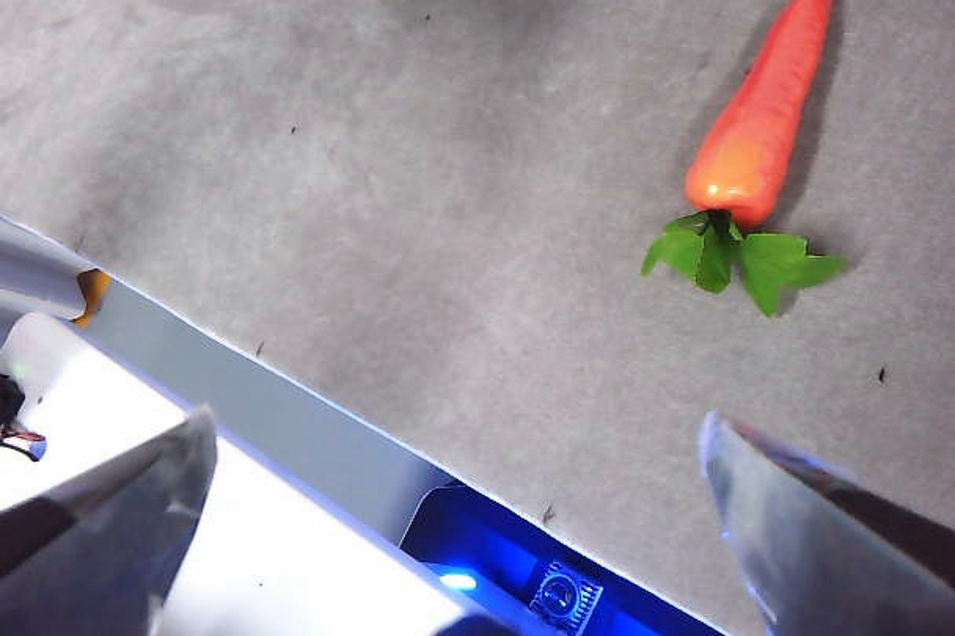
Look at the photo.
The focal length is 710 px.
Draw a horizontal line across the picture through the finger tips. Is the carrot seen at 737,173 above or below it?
above
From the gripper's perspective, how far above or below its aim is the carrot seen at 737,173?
0.7 cm up
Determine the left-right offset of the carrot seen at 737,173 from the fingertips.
12.6 cm to the right
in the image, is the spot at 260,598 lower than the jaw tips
yes
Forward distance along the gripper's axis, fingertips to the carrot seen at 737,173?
approx. 21.0 cm
